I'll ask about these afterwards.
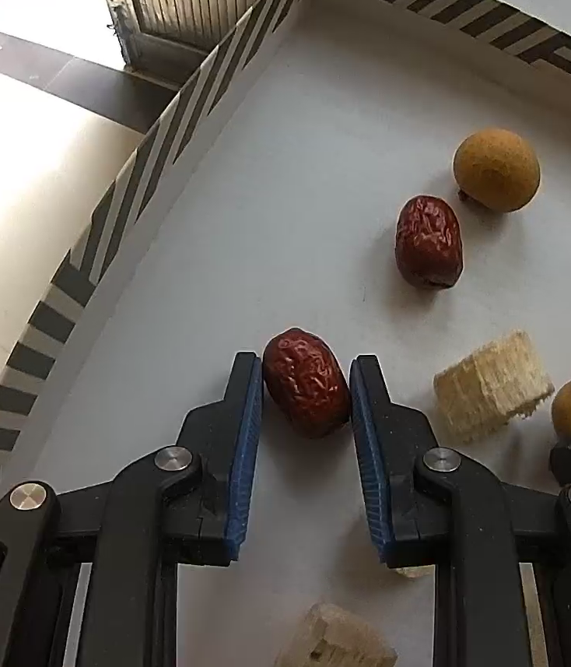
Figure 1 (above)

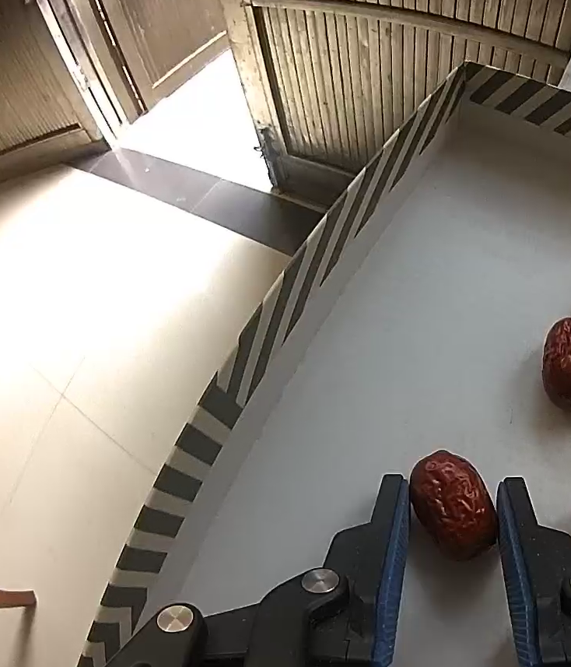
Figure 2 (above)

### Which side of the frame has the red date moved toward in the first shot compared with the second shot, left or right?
left

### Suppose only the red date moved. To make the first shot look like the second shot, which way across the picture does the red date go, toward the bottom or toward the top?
toward the bottom

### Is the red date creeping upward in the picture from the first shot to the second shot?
no

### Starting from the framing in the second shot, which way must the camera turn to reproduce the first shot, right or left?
right

